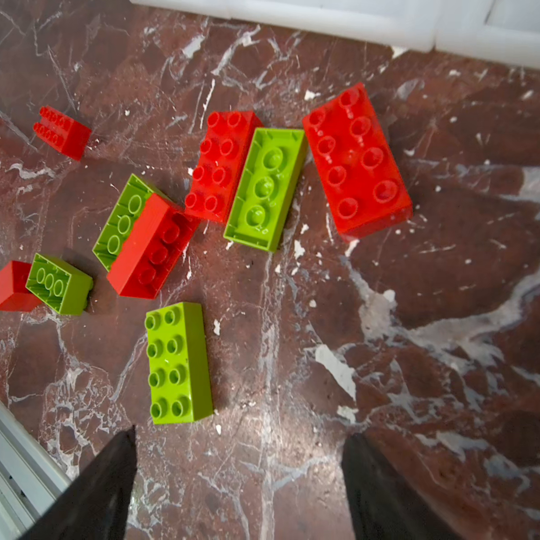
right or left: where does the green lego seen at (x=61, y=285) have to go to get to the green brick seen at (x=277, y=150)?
right
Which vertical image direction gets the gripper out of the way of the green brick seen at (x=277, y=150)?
down
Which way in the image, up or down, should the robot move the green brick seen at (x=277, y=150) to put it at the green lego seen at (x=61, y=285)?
down
